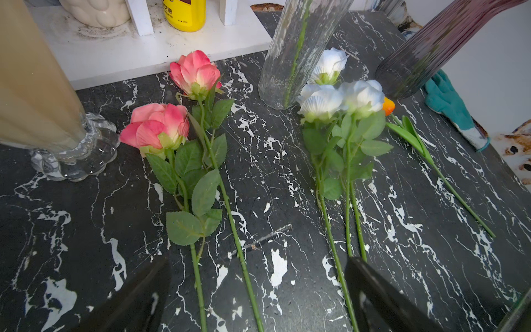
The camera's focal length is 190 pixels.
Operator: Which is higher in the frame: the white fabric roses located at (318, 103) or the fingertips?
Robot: the white fabric roses located at (318, 103)
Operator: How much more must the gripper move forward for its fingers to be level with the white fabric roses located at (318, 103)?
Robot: 9.9 inches
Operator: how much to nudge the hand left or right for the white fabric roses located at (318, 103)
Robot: 3.8 inches right
